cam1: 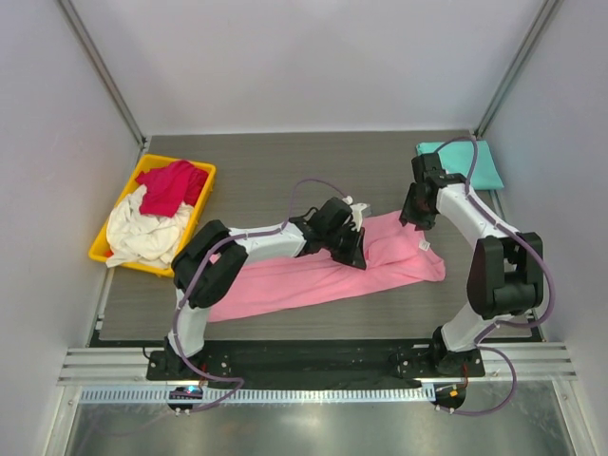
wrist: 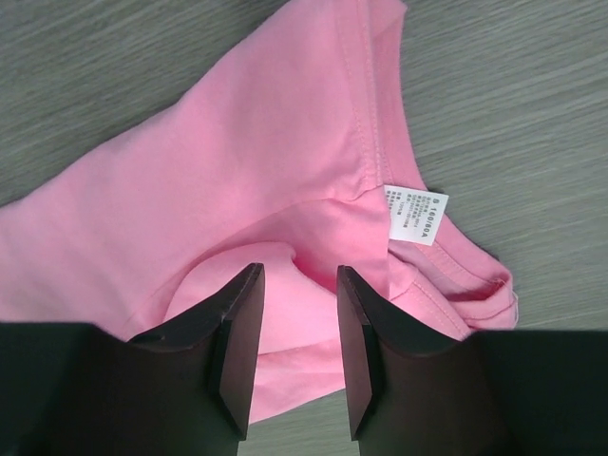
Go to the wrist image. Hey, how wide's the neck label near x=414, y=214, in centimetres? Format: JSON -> {"answer_cm": 2.9}
